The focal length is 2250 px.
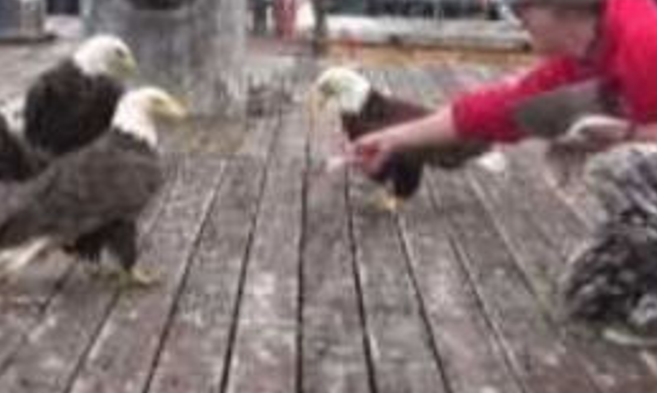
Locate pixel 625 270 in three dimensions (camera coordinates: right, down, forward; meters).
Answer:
(0.83, 0.20, 6.28)

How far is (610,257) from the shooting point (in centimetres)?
633

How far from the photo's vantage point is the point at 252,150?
34.9ft

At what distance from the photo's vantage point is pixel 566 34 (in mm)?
6321

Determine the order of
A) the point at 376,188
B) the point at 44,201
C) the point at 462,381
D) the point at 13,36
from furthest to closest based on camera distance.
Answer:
the point at 13,36 > the point at 376,188 > the point at 44,201 > the point at 462,381

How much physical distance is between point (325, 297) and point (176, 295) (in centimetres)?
45

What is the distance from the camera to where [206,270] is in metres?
7.17

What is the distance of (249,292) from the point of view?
677cm

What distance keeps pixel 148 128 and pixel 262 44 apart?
12016 millimetres

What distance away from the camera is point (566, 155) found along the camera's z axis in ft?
21.5

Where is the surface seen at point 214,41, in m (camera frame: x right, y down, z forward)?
(-0.63, -0.85, 12.43)

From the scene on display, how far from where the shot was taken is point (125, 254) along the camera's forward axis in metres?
6.83

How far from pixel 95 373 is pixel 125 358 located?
209 mm

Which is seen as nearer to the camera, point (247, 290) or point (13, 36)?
point (247, 290)

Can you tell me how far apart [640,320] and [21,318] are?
1717mm

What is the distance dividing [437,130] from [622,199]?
668mm

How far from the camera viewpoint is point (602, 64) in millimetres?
6435

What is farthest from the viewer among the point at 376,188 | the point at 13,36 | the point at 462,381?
the point at 13,36

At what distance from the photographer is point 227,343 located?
599 centimetres

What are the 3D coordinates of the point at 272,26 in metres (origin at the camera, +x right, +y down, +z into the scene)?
(-0.53, -1.60, 21.23)

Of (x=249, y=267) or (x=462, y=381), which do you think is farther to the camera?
(x=249, y=267)

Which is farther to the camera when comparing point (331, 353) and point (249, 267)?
point (249, 267)

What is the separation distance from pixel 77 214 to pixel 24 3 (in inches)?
420
